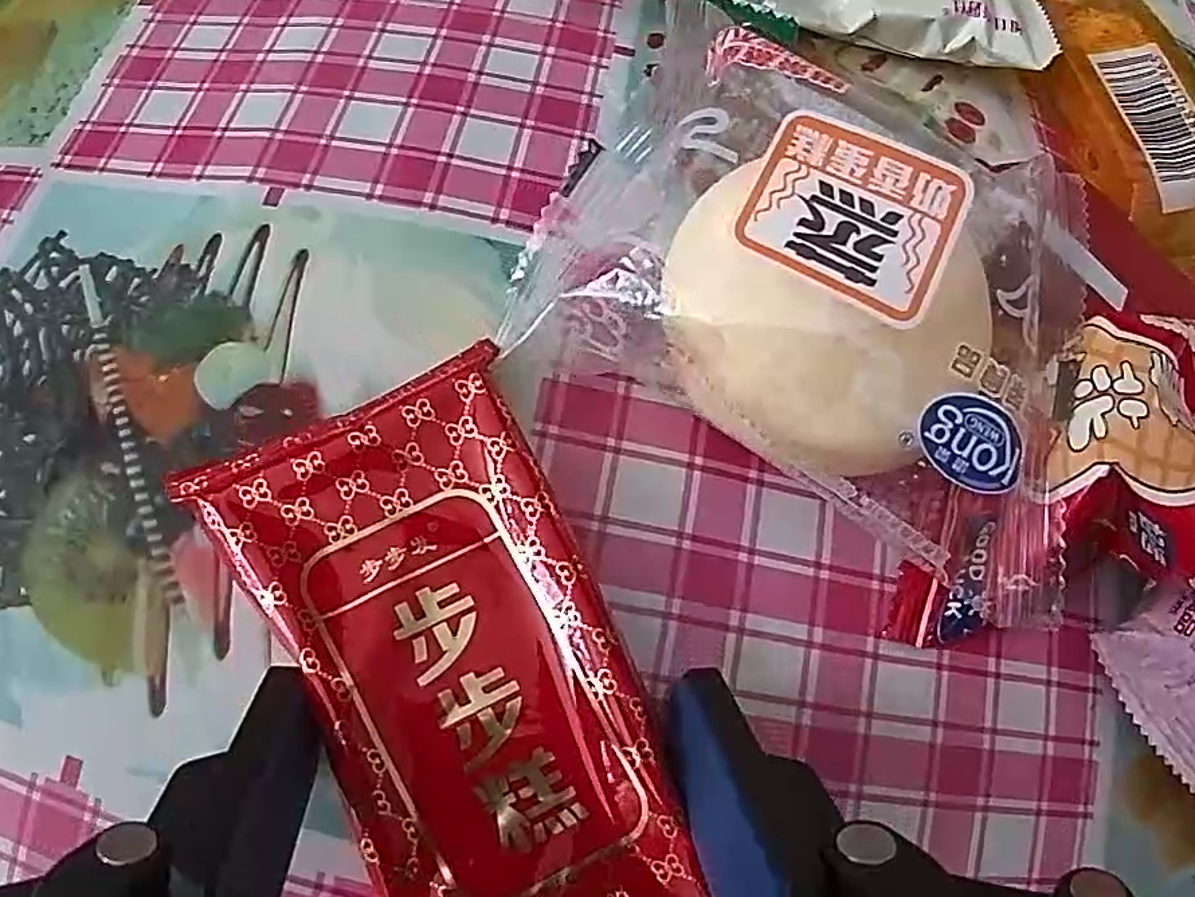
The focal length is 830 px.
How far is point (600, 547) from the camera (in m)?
0.12
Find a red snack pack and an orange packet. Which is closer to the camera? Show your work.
Red snack pack: at (396, 539), depth ≈ 11.2 cm
Orange packet: at (1135, 121), depth ≈ 13.5 cm
Compare the depths: 11.2 < 13.5
Closer to the camera: red snack pack
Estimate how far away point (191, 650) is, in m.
0.11
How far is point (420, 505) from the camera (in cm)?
11.4
